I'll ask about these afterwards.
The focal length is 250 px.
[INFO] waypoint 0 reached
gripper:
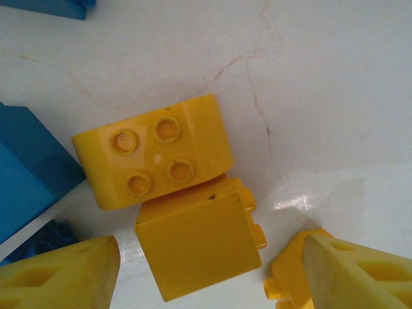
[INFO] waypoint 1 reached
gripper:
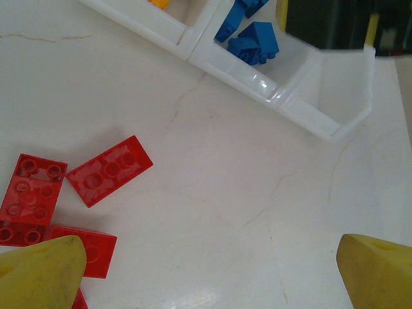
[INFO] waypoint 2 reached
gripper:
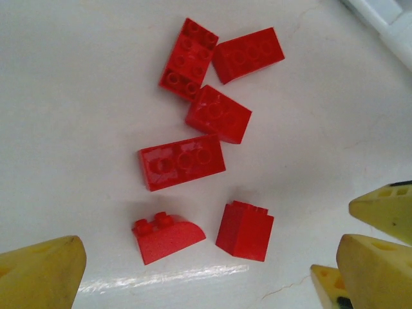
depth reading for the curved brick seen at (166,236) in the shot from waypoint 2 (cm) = 17.5
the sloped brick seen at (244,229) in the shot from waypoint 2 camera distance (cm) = 20.2
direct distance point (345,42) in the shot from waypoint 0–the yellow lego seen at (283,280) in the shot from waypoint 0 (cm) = 11.2
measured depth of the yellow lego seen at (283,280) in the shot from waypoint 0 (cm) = 11.4
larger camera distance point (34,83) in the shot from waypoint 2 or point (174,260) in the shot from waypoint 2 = point (174,260) in the shot from waypoint 2
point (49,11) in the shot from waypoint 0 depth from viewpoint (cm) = 9.6
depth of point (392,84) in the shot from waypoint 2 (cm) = 34.2
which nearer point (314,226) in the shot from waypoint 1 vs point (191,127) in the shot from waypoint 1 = point (191,127) in the shot from waypoint 1
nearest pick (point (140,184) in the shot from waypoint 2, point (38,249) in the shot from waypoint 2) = point (38,249) in the shot from waypoint 2
